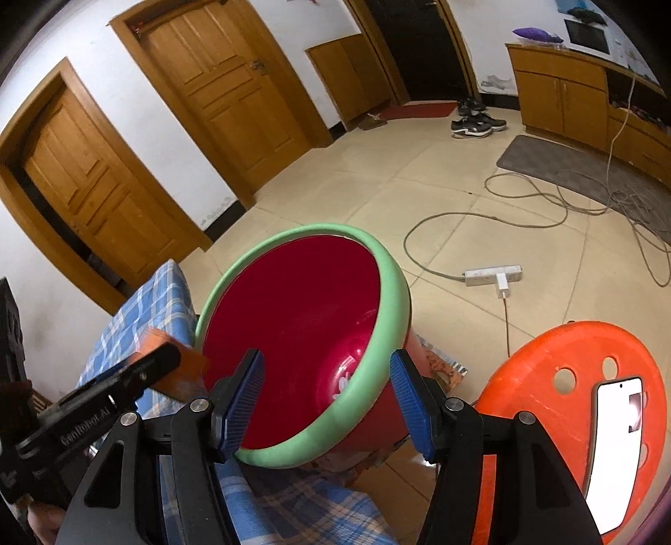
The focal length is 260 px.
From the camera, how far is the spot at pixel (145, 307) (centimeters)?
35.0
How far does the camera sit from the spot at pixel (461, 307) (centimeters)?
68.6
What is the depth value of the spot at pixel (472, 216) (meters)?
0.873
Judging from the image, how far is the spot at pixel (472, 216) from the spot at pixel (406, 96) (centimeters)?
209.8
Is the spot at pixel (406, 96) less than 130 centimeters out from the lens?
nope
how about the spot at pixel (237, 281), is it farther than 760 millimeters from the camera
nope
